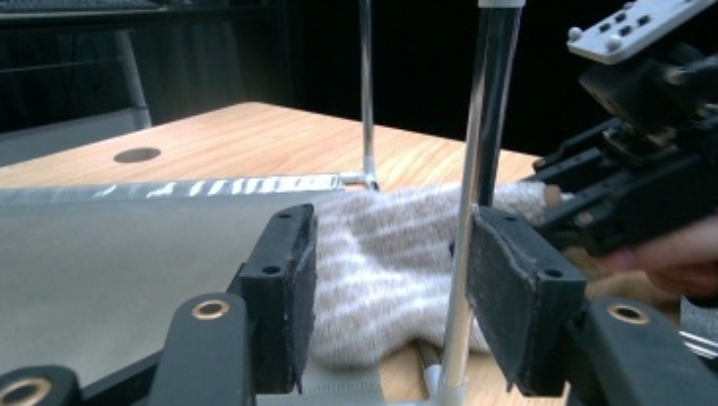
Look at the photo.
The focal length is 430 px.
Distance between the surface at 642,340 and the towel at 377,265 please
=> About 16.7 centimeters apart.
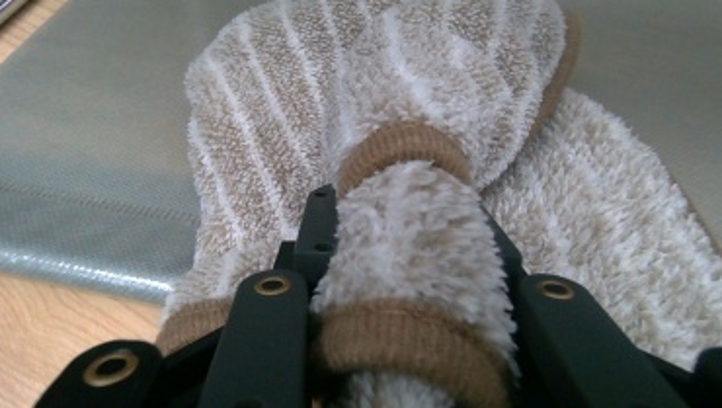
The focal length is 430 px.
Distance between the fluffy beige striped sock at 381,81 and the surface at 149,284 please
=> About 8.6 centimeters apart.
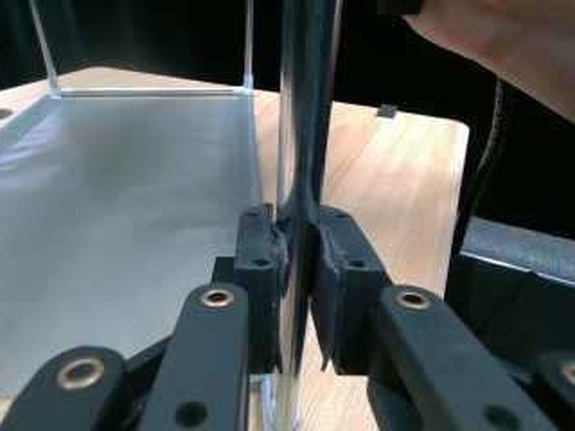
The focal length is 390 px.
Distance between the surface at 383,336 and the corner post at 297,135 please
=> About 4.3 centimeters apart.
